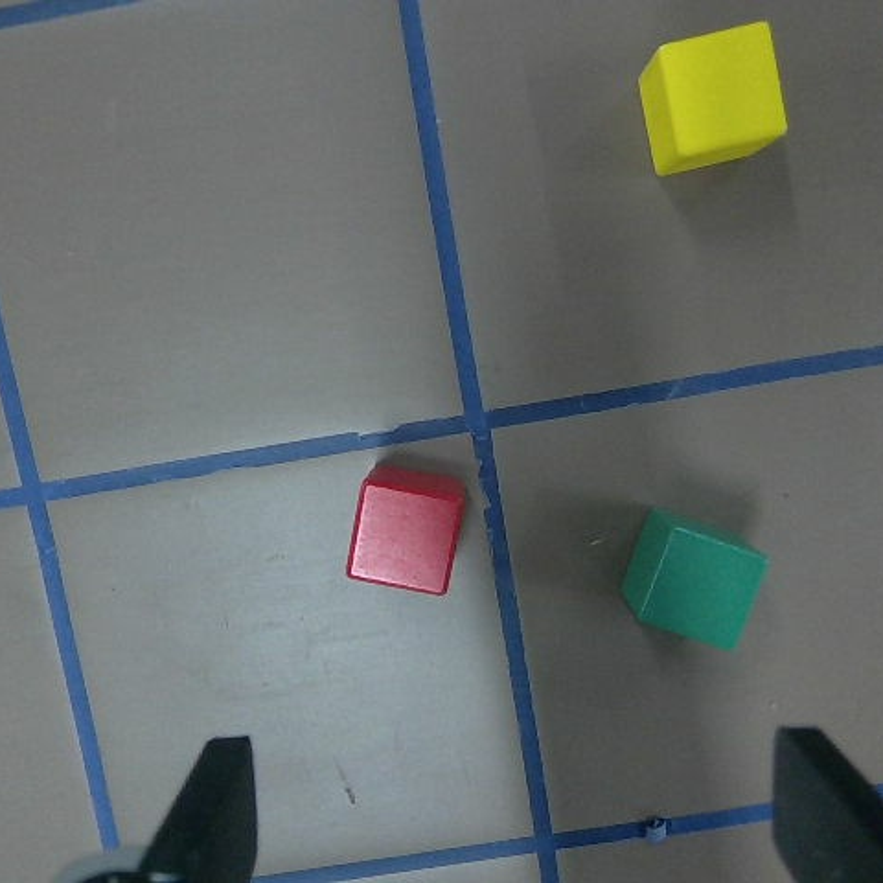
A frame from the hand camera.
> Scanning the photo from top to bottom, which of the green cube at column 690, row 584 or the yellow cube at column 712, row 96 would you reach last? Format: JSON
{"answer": "the green cube"}
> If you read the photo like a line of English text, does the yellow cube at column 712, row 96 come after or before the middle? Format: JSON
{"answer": "after"}
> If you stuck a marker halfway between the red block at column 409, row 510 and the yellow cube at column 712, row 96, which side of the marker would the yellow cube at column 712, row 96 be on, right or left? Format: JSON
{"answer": "right"}
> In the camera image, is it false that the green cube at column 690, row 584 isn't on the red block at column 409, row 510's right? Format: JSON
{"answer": "yes"}
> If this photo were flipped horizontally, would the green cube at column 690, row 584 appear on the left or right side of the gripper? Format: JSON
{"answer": "left"}
